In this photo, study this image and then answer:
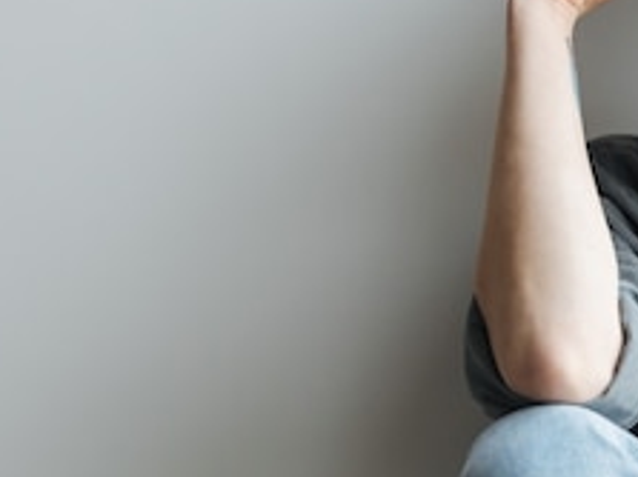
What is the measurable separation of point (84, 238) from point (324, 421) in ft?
0.76

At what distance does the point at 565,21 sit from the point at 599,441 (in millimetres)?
322

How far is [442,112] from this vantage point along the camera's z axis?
1.59m

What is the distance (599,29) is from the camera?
1553 millimetres

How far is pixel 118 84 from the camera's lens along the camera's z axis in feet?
5.37

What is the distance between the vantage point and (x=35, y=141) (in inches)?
65.1

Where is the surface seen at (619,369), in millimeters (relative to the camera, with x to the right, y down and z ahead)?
(185, 82, 1307)

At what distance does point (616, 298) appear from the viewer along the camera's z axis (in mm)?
1319

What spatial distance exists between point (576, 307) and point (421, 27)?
36 centimetres

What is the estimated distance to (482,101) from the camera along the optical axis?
1.59m

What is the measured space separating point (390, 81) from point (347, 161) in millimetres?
69

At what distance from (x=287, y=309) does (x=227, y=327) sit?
0.16 feet

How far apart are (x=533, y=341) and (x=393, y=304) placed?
0.34 metres

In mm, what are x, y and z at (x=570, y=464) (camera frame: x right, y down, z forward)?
(142, 128, 1200)

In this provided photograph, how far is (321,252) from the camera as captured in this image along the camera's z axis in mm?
1627

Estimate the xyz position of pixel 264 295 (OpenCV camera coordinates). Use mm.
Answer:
(-41, 44, 1637)

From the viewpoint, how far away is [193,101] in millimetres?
1628

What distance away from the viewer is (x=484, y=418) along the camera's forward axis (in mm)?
1626
